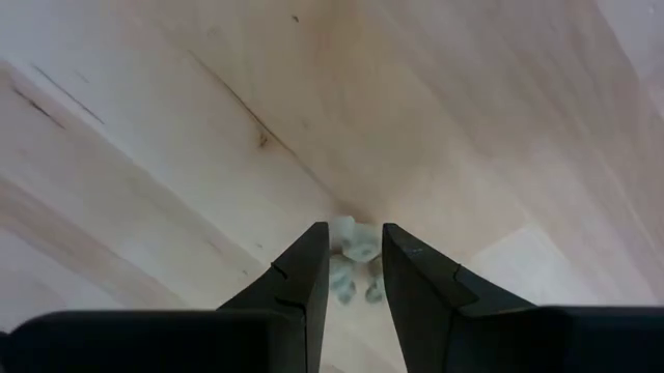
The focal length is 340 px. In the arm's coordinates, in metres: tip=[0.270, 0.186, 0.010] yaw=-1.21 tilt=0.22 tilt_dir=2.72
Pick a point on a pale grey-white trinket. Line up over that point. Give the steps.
Pale grey-white trinket: at (356, 247)
Spot straight below the gripper: (365, 221)
Offset right in the picture ≈ -0.003 m
Offset up in the picture ≈ -0.010 m
Picture right, in the arm's axes = (cos(yaw), sin(yaw)) = (cos(-1.21), sin(-1.21)) = (0.353, -0.936)
Picture up, in the arm's axes = (-sin(yaw), cos(yaw)) = (0.936, 0.353)
Move = offset right × picture right + offset up × picture up = -0.003 × (0.353, -0.936) + (-0.010) × (0.936, 0.353) = (-0.010, -0.001) m
Goal = tip + move = (0.270, 0.186) + (-0.010, -0.001) = (0.260, 0.185) m
Distance to move = √((-0.010)² + (-0.001)²) = 0.010 m
Already lined up (within 0.02 m)? 0.010 < 0.02, so yes
